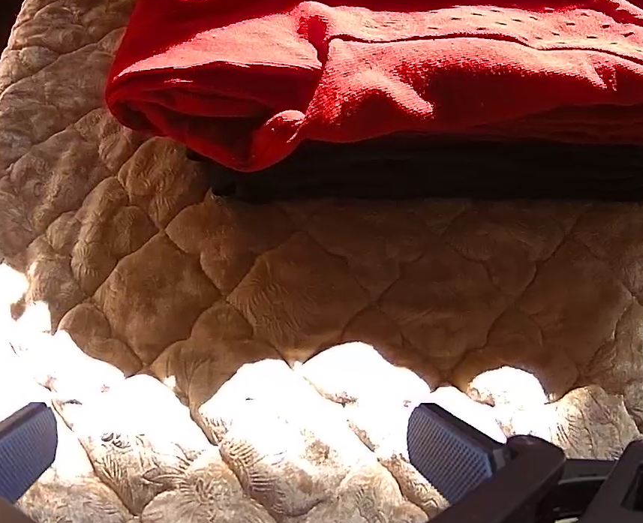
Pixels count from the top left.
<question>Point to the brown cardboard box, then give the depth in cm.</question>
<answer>No brown cardboard box in this image</answer>
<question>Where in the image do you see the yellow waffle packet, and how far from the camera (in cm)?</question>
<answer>Yellow waffle packet not found</answer>
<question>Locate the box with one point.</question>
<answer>Can't see any box</answer>
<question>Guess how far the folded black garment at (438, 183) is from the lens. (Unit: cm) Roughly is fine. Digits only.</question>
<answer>24</answer>
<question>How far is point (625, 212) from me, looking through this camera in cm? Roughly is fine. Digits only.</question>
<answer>24</answer>
